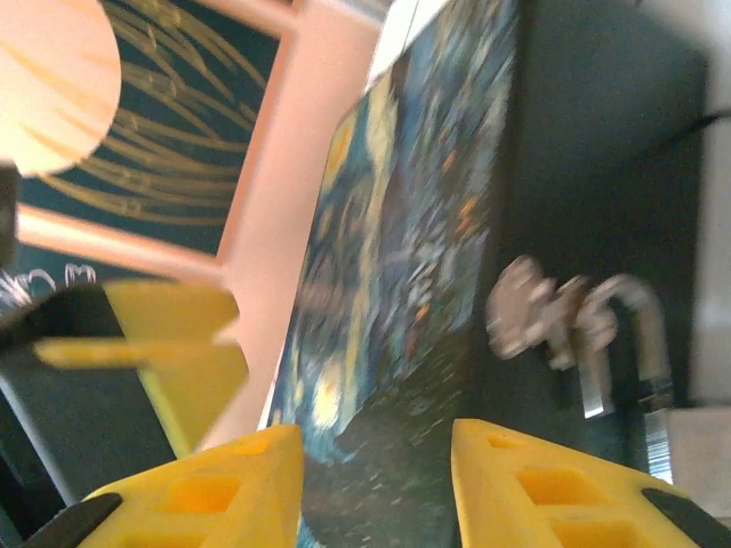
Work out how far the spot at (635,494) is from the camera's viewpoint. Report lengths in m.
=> It's 0.060 m away.
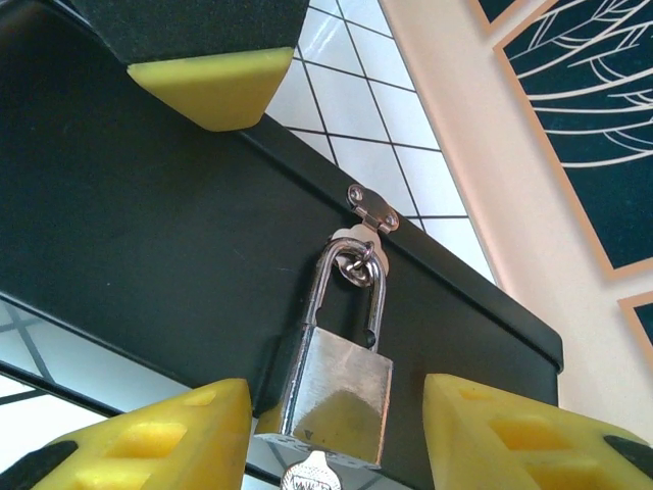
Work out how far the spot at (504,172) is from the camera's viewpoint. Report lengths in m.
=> It's 0.522 m away.
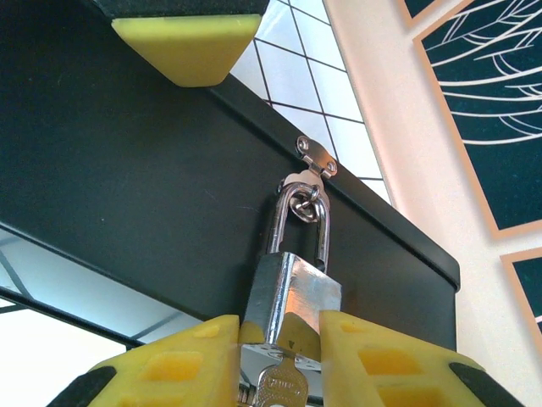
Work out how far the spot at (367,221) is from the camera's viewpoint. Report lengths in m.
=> It's 0.152 m away.
